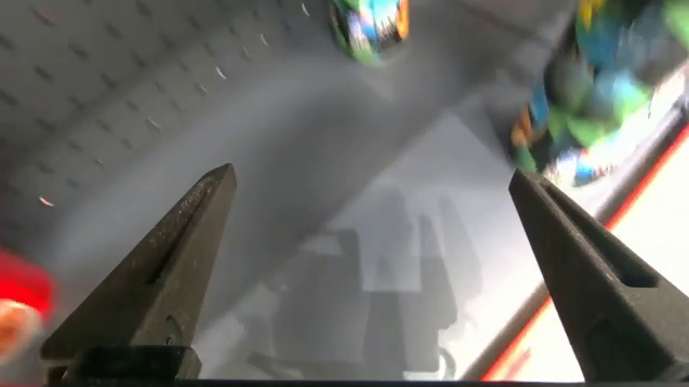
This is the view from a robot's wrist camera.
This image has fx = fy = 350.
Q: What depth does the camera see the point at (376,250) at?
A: I'd estimate 24.2 cm.
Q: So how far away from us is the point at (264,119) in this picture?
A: Roughly 31.0 cm.
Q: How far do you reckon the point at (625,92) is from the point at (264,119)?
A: Roughly 24.6 cm in a straight line.
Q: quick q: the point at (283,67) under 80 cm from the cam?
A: Yes.
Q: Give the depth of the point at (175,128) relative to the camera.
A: I'd estimate 31.2 cm.
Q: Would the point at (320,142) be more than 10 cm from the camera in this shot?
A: Yes.
